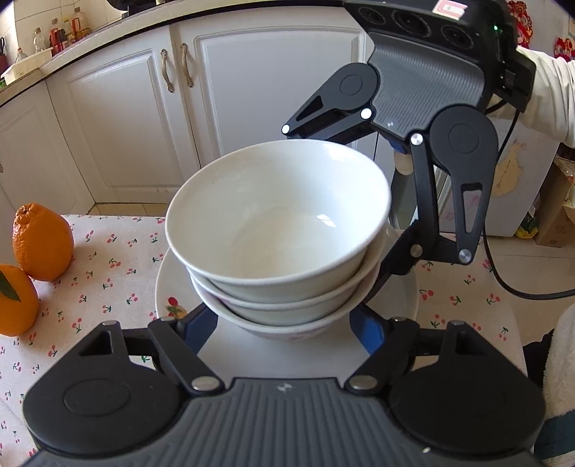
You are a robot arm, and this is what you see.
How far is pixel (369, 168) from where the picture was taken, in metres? 0.127 m
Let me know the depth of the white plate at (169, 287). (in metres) 0.178 m
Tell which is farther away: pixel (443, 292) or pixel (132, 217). pixel (132, 217)
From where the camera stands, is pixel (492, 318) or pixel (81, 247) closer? pixel (492, 318)
